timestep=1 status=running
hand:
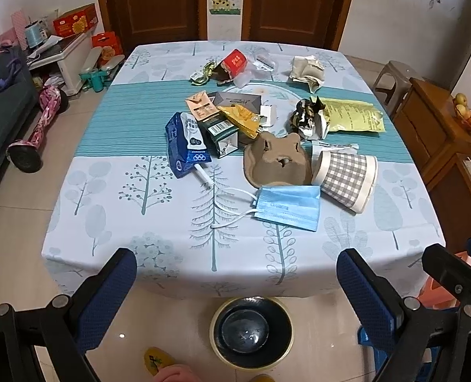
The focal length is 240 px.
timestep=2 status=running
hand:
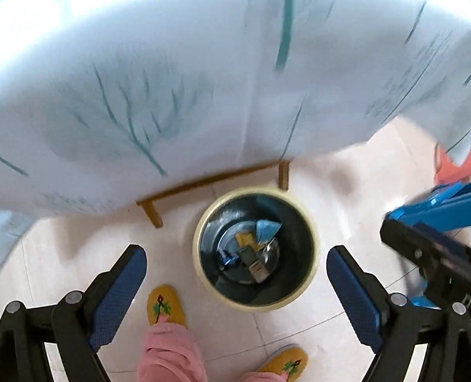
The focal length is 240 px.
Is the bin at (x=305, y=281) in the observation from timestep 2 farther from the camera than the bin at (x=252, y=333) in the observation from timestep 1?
no
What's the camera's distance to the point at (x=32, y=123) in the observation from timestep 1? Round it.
1.29 metres
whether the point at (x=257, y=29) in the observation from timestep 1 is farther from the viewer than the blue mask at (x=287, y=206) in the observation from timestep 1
yes
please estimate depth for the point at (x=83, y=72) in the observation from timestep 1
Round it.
1.42 metres
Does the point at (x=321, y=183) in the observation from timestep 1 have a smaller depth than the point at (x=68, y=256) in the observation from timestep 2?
yes
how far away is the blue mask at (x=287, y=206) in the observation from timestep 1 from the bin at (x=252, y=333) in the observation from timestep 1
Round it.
0.70 metres
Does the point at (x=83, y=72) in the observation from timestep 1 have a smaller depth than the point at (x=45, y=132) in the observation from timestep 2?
no
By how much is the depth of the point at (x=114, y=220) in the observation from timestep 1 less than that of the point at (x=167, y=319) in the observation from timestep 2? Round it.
0.23 metres
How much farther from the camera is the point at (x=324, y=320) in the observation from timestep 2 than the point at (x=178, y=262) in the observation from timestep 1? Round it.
0.33 metres
